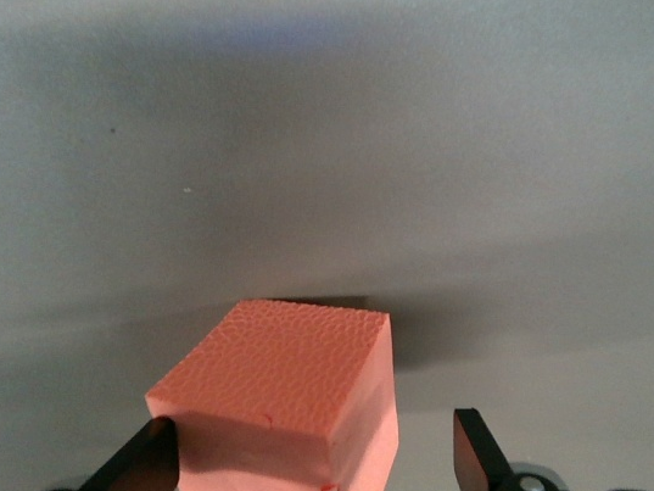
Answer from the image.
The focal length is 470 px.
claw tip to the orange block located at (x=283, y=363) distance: 0.027 m
